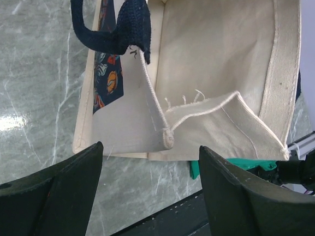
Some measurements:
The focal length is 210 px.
what is distance between the spot at pixel (229, 70) and the bag at (219, 57)
Measure in m.
0.034m

Say which is more distant from the camera: the bag at (219, 57) or the spot at pixel (271, 178).
the spot at pixel (271, 178)

How far back from the lens is the spot at pixel (9, 169) (m)?
0.285m

What's the depth of the spot at pixel (229, 70) in this frame (m)?
0.293m

Give an estimate of the distance between the spot at pixel (254, 232) and the spot at pixel (9, 169). Measure in m.
0.321m

Where along the depth axis is the spot at pixel (250, 162), counting from the camera (m)?
0.485m

What's the depth of the spot at pixel (190, 27) in this frame (m)?
0.380m

What depth would a depth sensor at the camera report for the spot at pixel (254, 232) (m)?
0.061m

